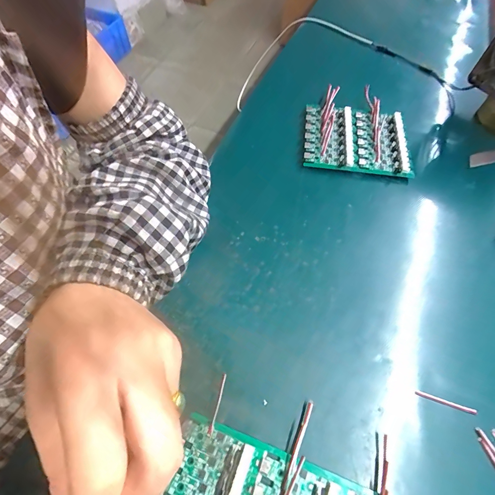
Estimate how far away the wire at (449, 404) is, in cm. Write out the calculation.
Endpoints: (414, 392), (477, 413)
Real size ≈ 5.2 cm
Apparent size = √((477 − 414)² + (413 − 392)²) = 66 px
Focal length ≈ 300 px
Depth = focal length × real size ÷ apparent size = 300 × 5.2 ÷ 66 = 23.6 cm
